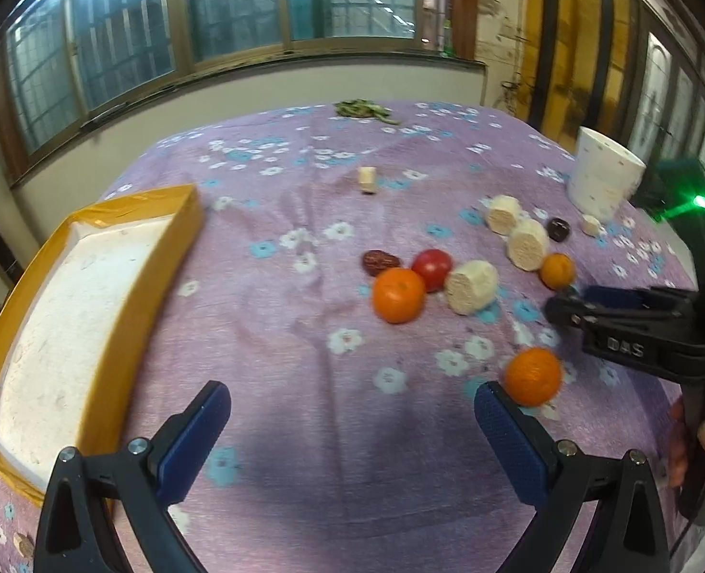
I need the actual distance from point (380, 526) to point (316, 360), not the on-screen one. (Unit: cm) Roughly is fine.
10
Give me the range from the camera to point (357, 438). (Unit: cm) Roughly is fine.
14
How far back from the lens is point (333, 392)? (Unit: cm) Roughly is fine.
16
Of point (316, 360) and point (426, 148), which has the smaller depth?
point (316, 360)
